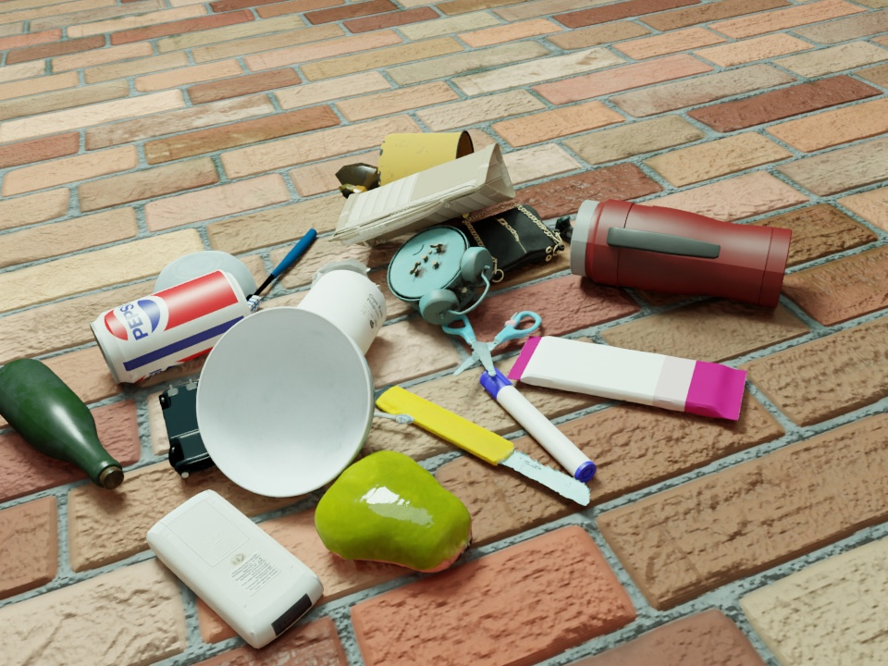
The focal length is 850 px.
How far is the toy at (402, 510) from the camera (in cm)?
60.6
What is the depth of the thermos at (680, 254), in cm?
81.6
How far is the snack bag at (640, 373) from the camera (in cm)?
73.7
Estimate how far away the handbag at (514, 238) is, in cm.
90.0
